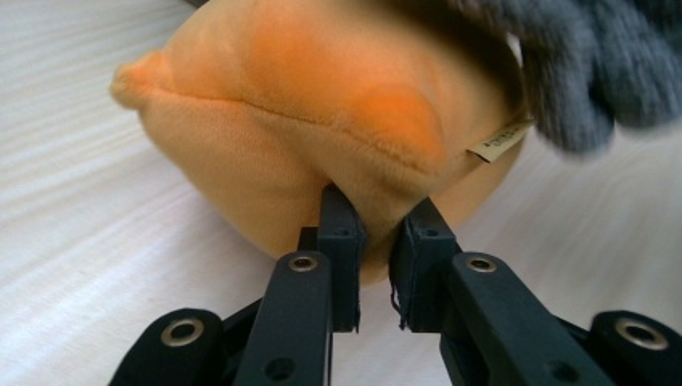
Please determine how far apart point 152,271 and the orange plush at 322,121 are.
Approx. 10.1 cm

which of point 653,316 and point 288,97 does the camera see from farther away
Point 653,316

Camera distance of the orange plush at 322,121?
Approx. 9.7 cm

